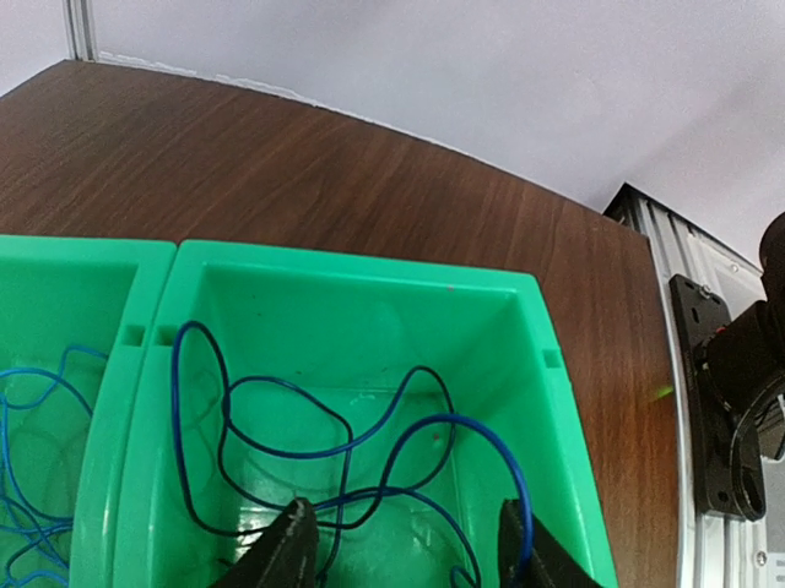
Input: How far is it from the fingertips to the green bin located at [331, 324] in millimeters? Leave out the unit.
Output: 69
